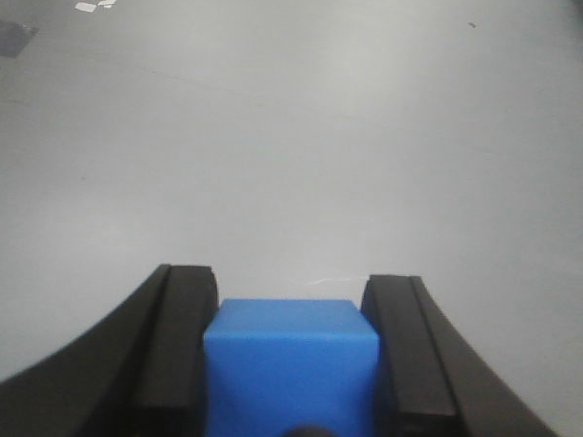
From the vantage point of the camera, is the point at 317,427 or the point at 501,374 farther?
the point at 501,374

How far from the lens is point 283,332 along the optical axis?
0.311 feet

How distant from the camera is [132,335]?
8.7 centimetres

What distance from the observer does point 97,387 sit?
72 millimetres

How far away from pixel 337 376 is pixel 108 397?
0.142 feet

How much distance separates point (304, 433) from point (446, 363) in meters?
0.030

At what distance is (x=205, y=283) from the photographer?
0.355ft

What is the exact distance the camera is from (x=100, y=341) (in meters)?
0.085

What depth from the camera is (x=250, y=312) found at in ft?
0.363

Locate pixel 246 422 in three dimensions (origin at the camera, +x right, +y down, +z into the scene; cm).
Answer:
(-0.9, 4.0, 9.6)

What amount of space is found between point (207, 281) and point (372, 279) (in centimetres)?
3.8

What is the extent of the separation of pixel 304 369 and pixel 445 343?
0.091ft

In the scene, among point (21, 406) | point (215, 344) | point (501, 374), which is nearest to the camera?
point (21, 406)

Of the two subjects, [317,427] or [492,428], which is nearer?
[492,428]

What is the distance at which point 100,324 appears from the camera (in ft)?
0.303

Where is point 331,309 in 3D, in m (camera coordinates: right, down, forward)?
(0.009, 0.022, 0.115)

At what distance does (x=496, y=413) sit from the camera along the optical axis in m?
0.076

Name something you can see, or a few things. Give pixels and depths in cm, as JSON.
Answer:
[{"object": "blue block", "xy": [290, 379], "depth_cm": 9.5}]
